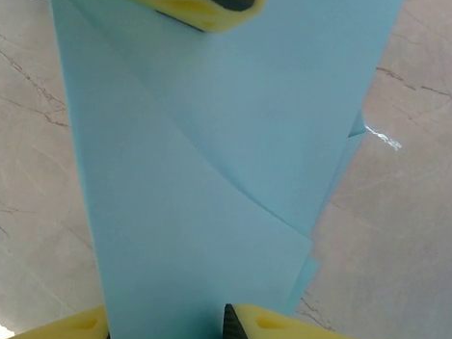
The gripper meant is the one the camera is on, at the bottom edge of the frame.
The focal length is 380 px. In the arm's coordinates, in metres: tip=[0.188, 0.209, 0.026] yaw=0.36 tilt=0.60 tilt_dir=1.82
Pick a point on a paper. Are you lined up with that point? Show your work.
Paper: pixel (186, 219)
Where the gripper would land, going straight down: (175, 316)
Gap right in the picture: about 0.004 m
Gap up in the picture: about 0.026 m
Picture right, in the arm's axes = (cos(yaw), sin(yaw)) = (cos(0.36), sin(0.36)) = (0.936, 0.352)
Picture up, in the arm's axes = (-sin(yaw), cos(yaw)) = (-0.352, 0.936)
Move = gap right * picture right + gap up * picture up = 0.004 * (0.936, 0.352) + 0.026 * (-0.352, 0.936) = (-0.005, 0.026) m
New position = tip + move = (0.188, 0.209) + (-0.005, 0.026) = (0.183, 0.235) m
Distance to move = sqrt((-0.005)^2 + 0.026^2) = 0.026 m
Lined up (within 0.02 m)? 0.026 >= 0.02, so no
